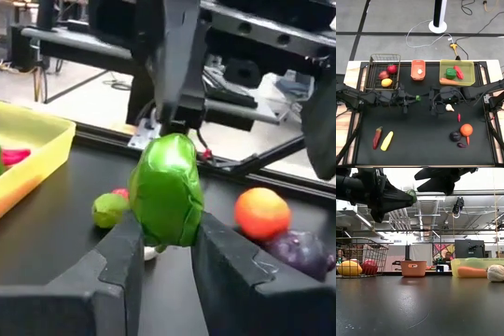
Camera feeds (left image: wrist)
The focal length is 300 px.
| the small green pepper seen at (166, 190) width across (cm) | 2.2 |
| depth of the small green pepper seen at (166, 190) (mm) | 87 |
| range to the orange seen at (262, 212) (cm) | 40.6 |
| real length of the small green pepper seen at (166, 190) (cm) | 3.3 |
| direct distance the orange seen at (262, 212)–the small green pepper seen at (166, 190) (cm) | 36.0 |
